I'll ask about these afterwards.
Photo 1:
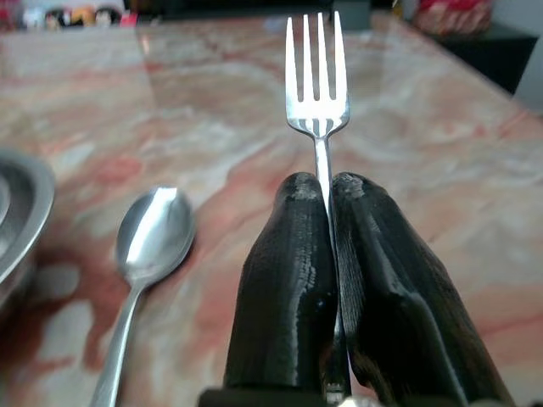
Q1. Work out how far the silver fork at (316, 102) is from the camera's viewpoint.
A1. Roughly 12.3 cm

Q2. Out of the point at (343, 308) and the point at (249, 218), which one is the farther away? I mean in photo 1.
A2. The point at (249, 218)

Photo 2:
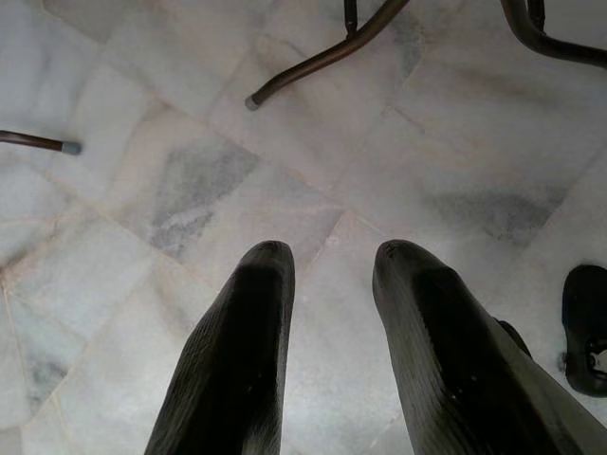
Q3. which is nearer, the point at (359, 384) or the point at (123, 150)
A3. The point at (359, 384)

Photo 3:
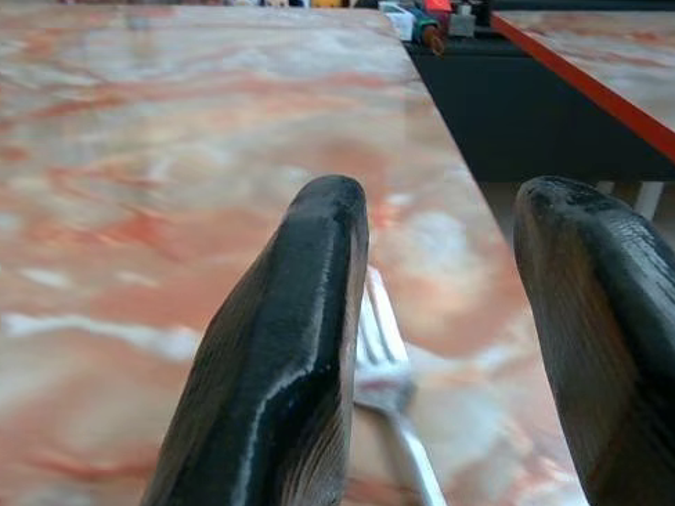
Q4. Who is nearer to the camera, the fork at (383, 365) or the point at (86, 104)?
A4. The fork at (383, 365)

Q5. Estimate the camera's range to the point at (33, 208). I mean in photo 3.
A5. Roughly 26.5 cm

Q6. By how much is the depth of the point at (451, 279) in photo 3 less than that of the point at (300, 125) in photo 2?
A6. 48.9 cm

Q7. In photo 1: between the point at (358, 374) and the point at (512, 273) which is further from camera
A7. The point at (512, 273)

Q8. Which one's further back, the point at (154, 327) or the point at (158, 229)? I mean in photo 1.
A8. The point at (158, 229)

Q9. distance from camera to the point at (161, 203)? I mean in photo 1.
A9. Roughly 18.2 cm

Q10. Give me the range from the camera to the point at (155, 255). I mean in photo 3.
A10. Roughly 23.2 cm

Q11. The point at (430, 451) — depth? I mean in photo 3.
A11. Roughly 15.4 cm

